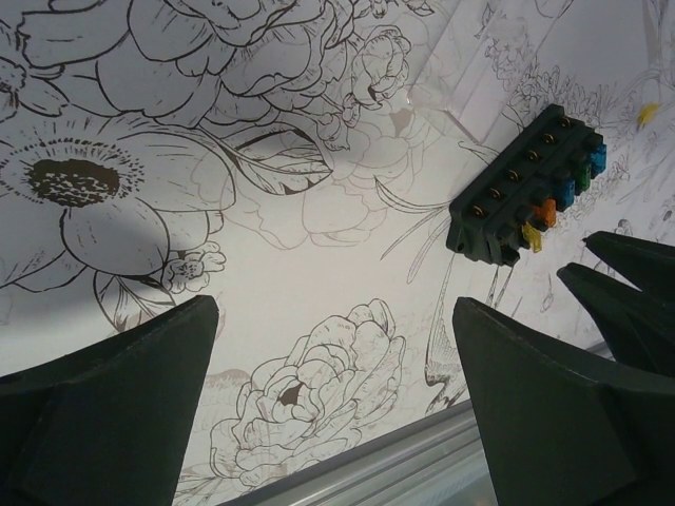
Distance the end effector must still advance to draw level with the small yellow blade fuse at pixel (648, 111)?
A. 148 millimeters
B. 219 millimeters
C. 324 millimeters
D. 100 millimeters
B. 219 millimeters
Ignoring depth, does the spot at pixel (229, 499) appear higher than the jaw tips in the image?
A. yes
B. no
B. no
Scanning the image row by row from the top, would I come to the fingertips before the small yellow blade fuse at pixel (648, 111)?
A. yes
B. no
B. no
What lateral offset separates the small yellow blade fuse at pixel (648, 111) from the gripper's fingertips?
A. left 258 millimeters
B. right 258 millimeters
B. right 258 millimeters
